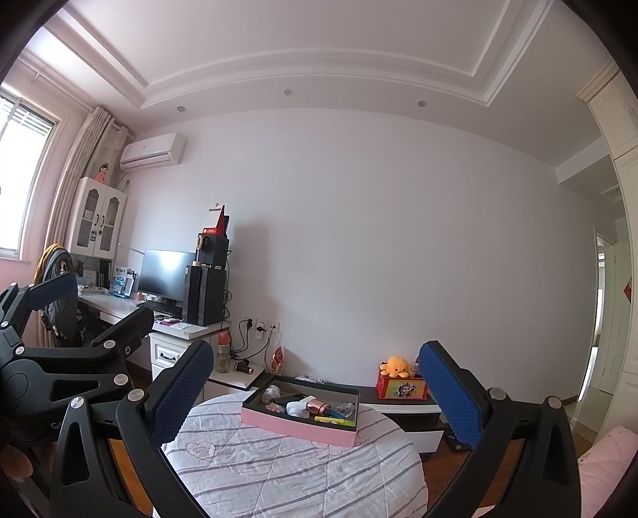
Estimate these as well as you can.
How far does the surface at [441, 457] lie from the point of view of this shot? 1.14 m.
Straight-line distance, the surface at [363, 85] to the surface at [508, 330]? 2.24 m.
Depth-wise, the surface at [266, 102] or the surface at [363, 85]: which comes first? The surface at [363, 85].
